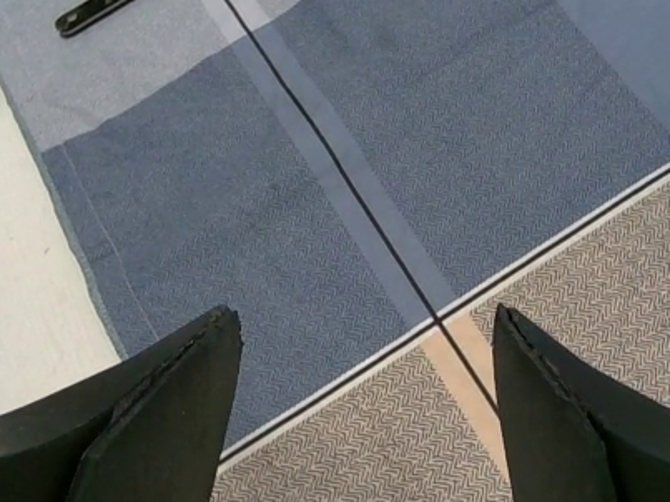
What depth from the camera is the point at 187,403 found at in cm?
11.3

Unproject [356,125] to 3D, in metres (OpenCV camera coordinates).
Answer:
(0.012, -0.070, 0.363)

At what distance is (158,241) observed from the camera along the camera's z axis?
0.361 metres

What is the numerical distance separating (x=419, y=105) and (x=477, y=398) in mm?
162

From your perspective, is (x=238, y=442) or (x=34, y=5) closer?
(x=238, y=442)

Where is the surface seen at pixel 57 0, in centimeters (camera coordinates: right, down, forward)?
(-17.6, -15.9, 42.7)

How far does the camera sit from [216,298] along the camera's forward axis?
0.345 meters

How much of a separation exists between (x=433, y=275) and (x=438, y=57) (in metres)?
0.129

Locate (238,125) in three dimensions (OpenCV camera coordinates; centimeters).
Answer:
(-5.4, -7.1, 37.6)

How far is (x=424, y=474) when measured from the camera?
300mm

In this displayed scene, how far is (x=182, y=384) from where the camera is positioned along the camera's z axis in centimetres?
11.1

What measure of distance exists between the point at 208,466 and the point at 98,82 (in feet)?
1.085

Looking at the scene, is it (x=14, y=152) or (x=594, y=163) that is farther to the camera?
(x=14, y=152)

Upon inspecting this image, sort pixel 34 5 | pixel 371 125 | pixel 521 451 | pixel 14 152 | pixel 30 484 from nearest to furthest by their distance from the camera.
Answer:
pixel 30 484 → pixel 521 451 → pixel 371 125 → pixel 14 152 → pixel 34 5

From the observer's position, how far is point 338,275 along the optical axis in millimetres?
338

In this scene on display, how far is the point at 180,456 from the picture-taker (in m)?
0.110

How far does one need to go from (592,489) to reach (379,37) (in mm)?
341

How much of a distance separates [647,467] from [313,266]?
0.937 ft

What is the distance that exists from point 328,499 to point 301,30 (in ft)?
0.857

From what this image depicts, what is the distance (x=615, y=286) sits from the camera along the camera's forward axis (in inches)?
12.26

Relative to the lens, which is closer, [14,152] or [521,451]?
[521,451]

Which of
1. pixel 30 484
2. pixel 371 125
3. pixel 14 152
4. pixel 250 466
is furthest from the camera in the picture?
pixel 14 152

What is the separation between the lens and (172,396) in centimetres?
10.6
